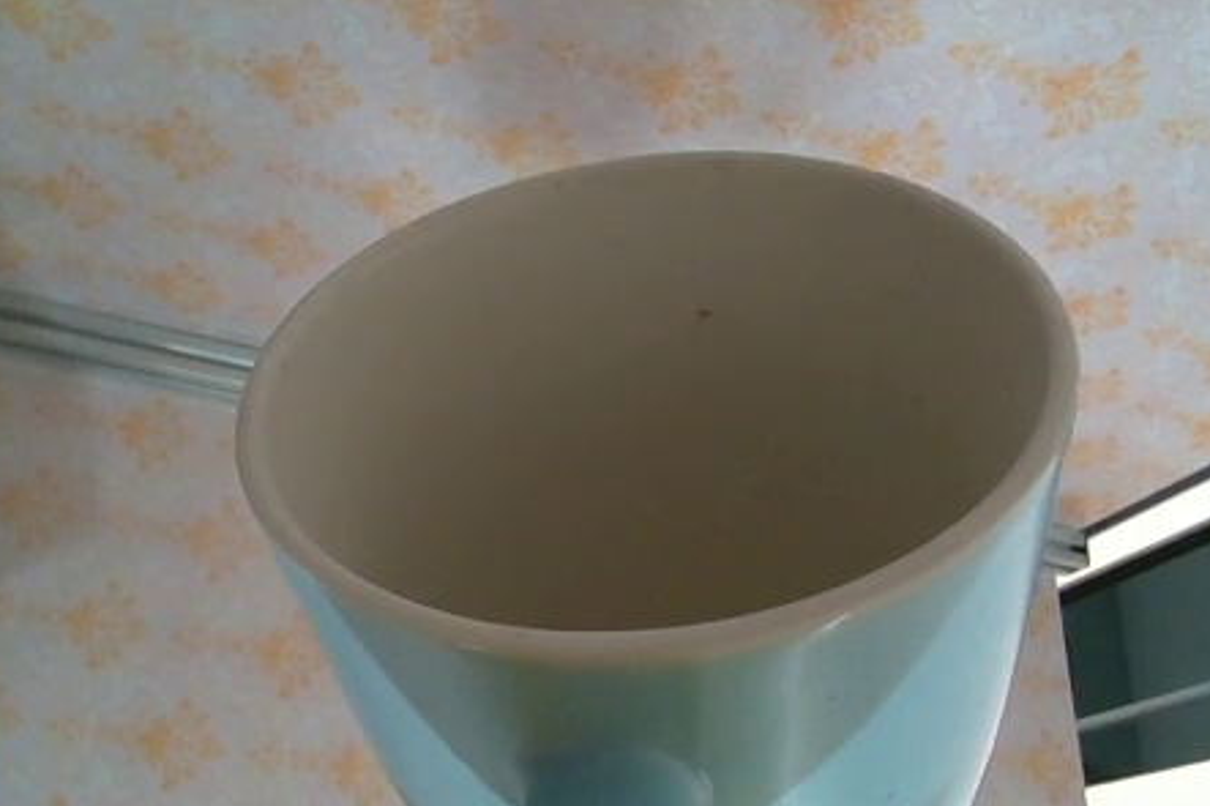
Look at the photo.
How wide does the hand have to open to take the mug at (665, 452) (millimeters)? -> approximately 73 mm
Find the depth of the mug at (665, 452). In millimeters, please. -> approximately 149 mm
